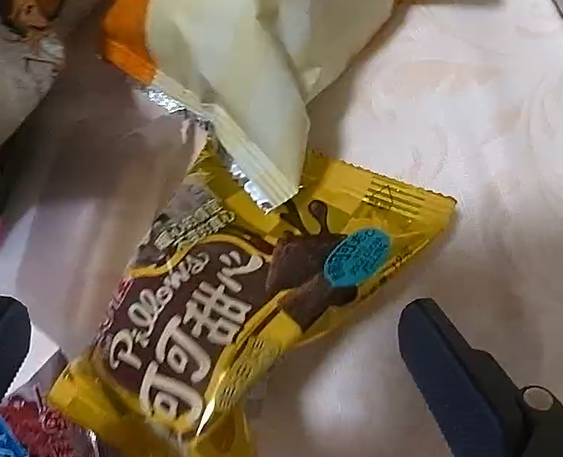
Prompt: What's the depth of the point at column 353, row 190 in this frame?
A) 10.8 in
B) 5.1 in
Response: B

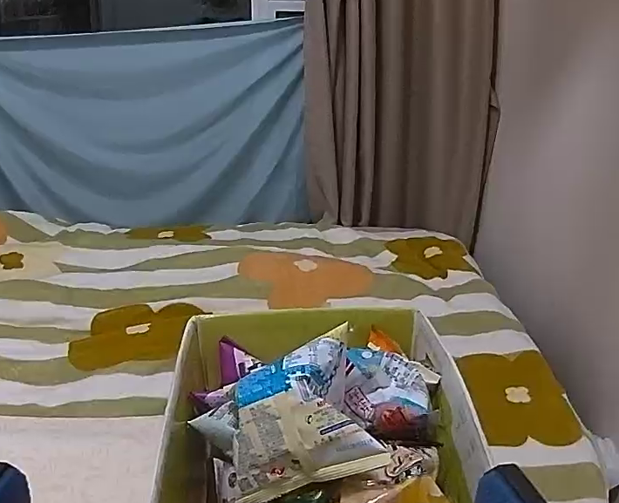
Prompt: What's the depth of the point at column 68, row 145 in this frame?
A) 133.5 in
B) 63.1 in
C) 597.3 in
D) 282.4 in
Response: B

